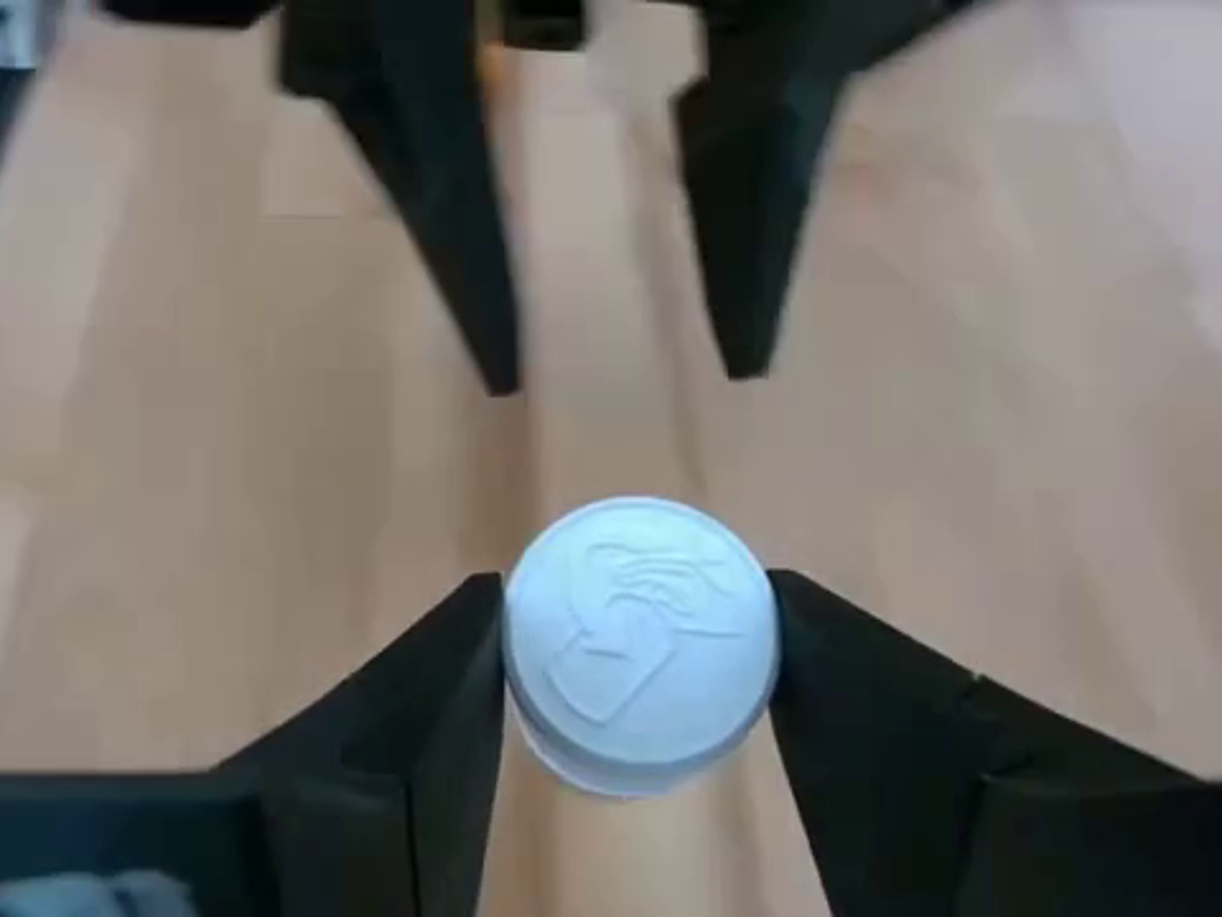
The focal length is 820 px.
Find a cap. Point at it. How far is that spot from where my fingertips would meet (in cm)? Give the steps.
Where the fingertips would meet: pixel (628, 602), depth ≈ 10.9 cm
Cap: pixel (637, 589), depth ≈ 9.7 cm
Ahead = object depth - fingertip depth = 9.7 - 10.9 = -1.2 cm
Right of the fingertips ≈ 0.0 cm
Down from the fingertips ≈ -0.3 cm
Straight-line distance = √(ahead² + right² + down²) = √((-1.2)² + 0.0² + (-0.3)²) = 1.2 cm
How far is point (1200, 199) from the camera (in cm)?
31.4
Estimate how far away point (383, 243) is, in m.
0.274
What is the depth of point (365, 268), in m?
0.268
